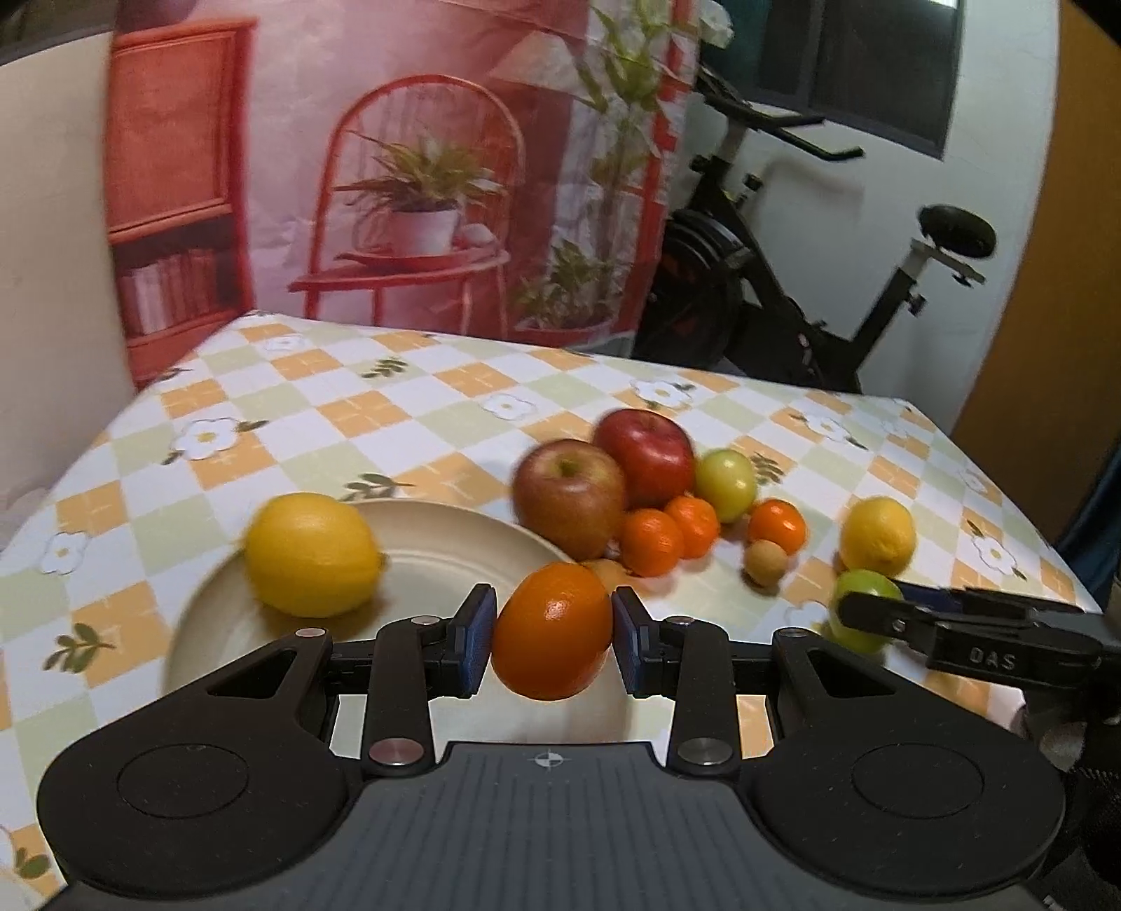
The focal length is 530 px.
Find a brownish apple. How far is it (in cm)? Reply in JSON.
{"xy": [569, 488], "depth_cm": 27.3}
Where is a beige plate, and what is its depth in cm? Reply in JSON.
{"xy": [441, 549], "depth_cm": 28.1}
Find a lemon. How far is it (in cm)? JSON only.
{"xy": [313, 558], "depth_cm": 21.2}
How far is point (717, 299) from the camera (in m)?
1.40
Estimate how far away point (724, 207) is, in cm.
128.9
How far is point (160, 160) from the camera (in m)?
0.48
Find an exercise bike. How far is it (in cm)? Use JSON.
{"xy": [698, 317], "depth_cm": 146.3}
